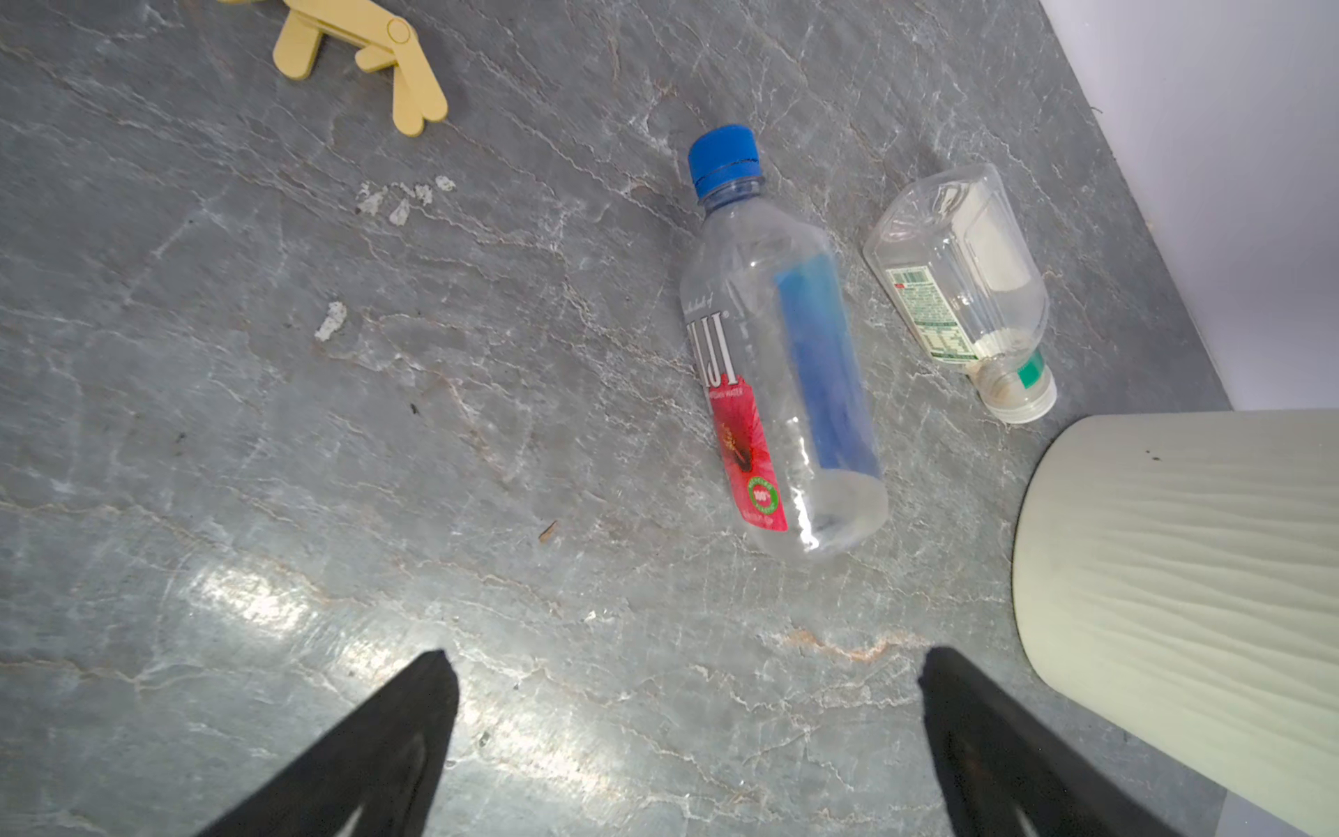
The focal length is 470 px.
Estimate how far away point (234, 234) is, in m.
0.17
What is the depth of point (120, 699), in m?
0.16
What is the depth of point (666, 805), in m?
0.25
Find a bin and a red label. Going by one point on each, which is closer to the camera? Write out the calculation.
Bin: pixel (1188, 579), depth ~ 26.8 cm
Red label: pixel (744, 444), depth ~ 20.5 cm
Comparison: 20.5 < 26.8
Answer: red label
